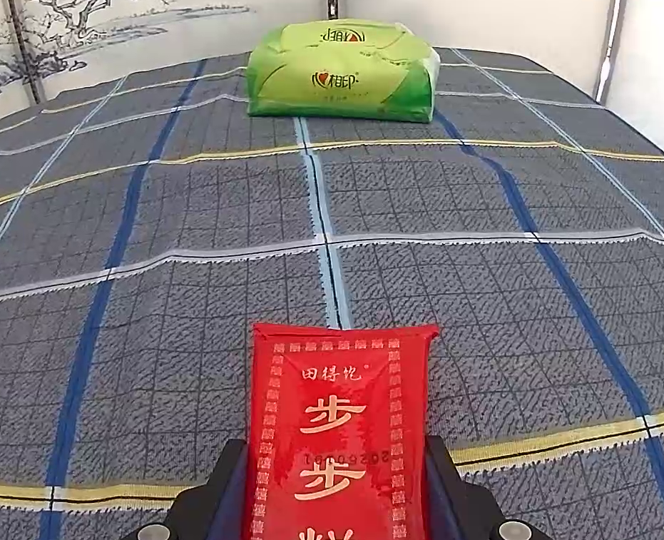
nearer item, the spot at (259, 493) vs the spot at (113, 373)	the spot at (259, 493)
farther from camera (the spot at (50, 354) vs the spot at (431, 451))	the spot at (50, 354)
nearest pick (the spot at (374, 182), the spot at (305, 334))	the spot at (305, 334)
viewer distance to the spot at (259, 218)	21.7 centimeters
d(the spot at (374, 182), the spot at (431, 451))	16.8 centimeters
